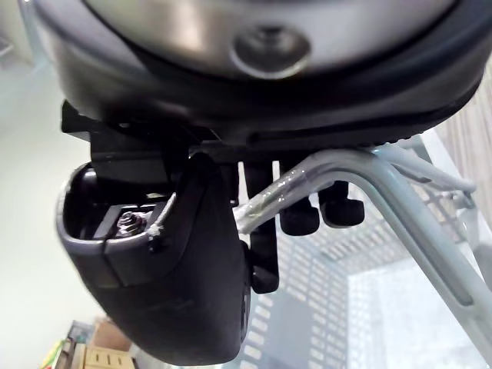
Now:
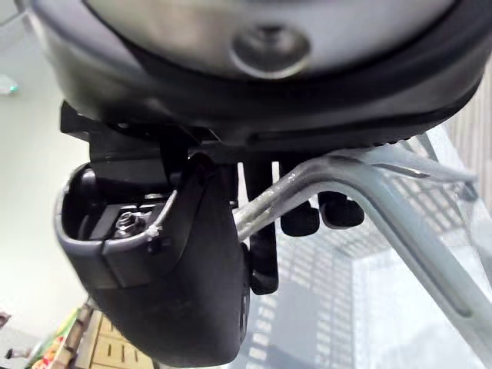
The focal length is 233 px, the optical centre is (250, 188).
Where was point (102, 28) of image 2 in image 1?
on the gripper
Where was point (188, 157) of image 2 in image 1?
on the gripper
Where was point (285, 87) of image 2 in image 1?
on the gripper
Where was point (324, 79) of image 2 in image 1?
on the gripper
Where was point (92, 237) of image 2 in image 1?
on the gripper
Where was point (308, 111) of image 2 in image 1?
on the gripper
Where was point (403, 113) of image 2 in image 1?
on the gripper
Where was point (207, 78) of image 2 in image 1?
on the gripper
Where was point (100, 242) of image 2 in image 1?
on the gripper
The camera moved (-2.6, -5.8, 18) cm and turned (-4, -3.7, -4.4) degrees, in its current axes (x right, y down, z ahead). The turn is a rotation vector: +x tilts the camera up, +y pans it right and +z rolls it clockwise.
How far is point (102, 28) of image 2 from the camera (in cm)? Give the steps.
In image 1: it moves with the camera, so can't triangulate
Estimated depth ≈ 4.2 cm
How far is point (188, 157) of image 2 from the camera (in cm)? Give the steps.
In image 1: it moves with the camera, so can't triangulate
Estimated depth ≈ 7.2 cm
